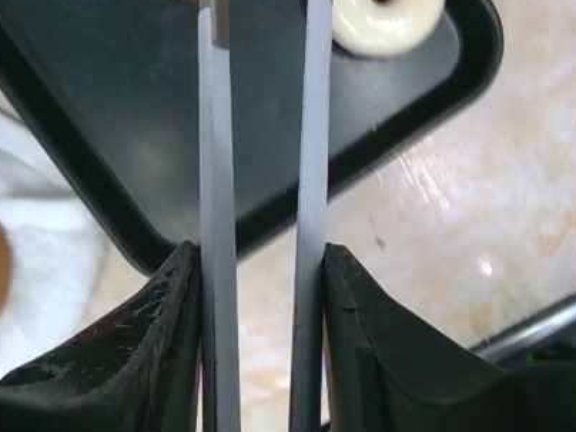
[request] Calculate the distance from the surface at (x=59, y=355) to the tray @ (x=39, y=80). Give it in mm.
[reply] 289 mm
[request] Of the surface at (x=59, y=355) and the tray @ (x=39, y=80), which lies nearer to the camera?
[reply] the surface at (x=59, y=355)
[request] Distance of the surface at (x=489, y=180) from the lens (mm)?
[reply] 366 mm
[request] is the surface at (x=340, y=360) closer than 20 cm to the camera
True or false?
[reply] true
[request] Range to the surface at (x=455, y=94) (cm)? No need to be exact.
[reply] 34 cm
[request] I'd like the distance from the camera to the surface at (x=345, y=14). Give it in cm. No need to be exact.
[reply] 32 cm
